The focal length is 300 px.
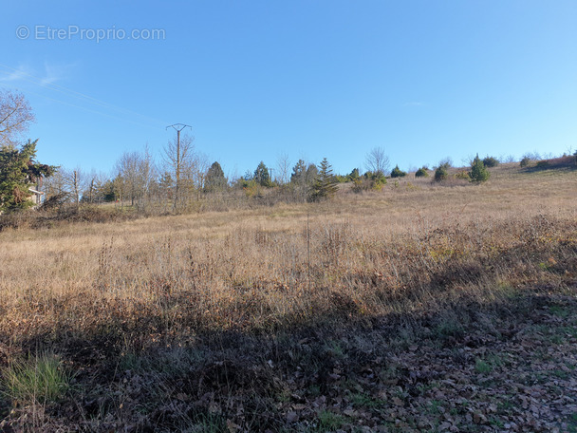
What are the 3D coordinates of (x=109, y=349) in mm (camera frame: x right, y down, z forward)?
(-2500, 1863, 4172)

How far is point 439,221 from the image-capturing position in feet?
38.1

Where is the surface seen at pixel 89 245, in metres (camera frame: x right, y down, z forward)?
(-7.88, 1.15, 11.84)

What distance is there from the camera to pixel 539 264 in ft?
21.3

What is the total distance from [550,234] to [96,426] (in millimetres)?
10471

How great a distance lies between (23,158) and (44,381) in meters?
27.9

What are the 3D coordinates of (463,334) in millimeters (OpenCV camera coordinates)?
(2323, 1568, 3961)

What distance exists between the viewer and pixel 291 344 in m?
4.01

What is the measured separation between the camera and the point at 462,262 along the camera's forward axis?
6941mm

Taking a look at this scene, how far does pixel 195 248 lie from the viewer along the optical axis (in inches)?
358

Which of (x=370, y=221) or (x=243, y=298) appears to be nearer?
(x=243, y=298)

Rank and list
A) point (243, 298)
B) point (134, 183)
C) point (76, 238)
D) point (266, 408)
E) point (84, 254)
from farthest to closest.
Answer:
point (134, 183)
point (76, 238)
point (84, 254)
point (243, 298)
point (266, 408)

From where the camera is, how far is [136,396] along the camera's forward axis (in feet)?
10.1

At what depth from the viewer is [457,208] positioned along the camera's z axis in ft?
67.1

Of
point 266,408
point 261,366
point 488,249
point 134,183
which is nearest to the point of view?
point 266,408

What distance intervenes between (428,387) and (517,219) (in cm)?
1001

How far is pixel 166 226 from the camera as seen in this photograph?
19.5 metres

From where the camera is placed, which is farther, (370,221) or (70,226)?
(70,226)

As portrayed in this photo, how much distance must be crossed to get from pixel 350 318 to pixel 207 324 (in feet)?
7.65

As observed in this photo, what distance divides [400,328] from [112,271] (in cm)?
632

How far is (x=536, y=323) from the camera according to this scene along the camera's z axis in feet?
13.3

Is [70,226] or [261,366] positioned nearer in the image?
[261,366]

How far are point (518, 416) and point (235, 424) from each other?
2245 millimetres
